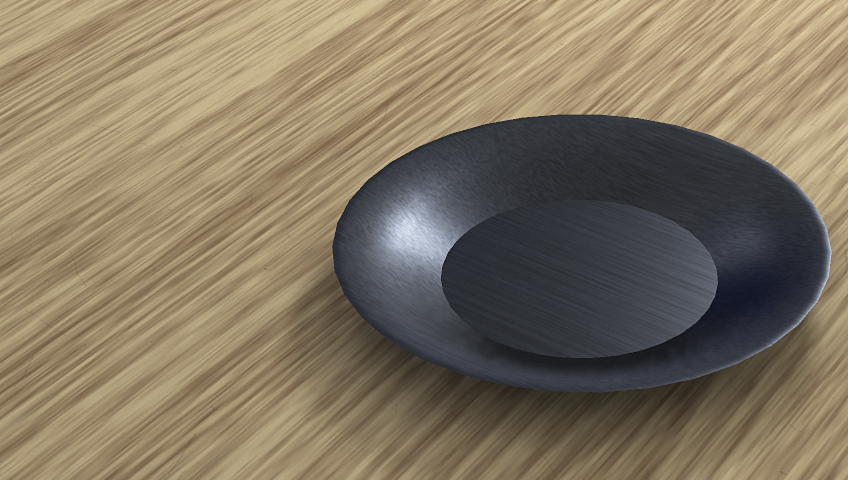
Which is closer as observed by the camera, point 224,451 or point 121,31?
point 224,451

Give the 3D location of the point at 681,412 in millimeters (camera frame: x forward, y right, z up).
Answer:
(563, 83, -56)

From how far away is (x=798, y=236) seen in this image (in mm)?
614

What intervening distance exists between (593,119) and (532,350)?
0.429 ft

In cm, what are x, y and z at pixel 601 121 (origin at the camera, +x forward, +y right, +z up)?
(68.1, 6.9, 4.6)

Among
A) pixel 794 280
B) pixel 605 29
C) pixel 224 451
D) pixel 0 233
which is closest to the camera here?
pixel 224 451

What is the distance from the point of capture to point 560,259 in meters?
0.630

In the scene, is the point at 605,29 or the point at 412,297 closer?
the point at 412,297

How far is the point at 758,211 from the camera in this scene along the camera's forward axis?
634 millimetres

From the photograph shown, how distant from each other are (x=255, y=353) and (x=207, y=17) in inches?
10.32

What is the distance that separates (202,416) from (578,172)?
0.184 m

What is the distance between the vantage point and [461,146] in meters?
0.673

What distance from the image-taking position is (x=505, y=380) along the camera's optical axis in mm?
549

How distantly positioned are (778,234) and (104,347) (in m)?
0.240

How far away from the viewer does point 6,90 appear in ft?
2.501

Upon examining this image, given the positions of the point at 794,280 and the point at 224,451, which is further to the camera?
the point at 794,280

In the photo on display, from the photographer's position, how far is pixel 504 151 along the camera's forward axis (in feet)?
2.212

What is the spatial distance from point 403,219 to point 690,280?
0.107 meters

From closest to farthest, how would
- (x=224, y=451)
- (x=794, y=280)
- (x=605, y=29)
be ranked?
(x=224, y=451)
(x=794, y=280)
(x=605, y=29)

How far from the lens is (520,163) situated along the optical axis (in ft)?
2.203

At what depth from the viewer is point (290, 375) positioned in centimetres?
58.7

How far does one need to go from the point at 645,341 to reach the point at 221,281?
0.513 feet

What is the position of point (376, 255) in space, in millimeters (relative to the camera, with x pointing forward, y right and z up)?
(619, -17, -5)
